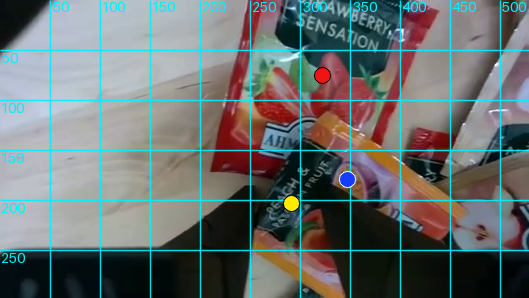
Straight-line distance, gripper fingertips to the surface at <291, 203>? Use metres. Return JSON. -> {"answer_m": 0.011}
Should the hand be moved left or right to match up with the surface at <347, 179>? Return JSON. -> {"answer": "right"}
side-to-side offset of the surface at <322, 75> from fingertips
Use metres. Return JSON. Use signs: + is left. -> {"left_m": -0.009}
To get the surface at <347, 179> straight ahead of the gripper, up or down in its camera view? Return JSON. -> {"answer": "up"}
